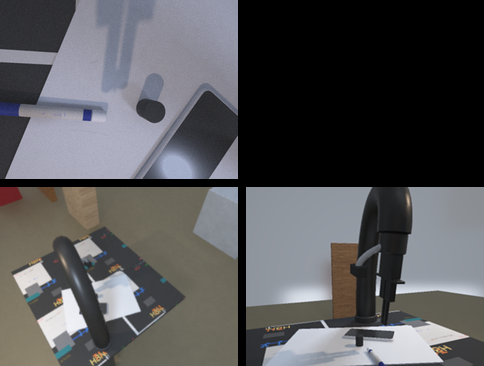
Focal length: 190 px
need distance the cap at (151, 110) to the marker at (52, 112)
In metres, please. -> Approximately 0.092 meters.
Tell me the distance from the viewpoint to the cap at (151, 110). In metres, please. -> Approximately 0.174 meters.
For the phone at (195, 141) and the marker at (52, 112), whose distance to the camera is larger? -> The phone.
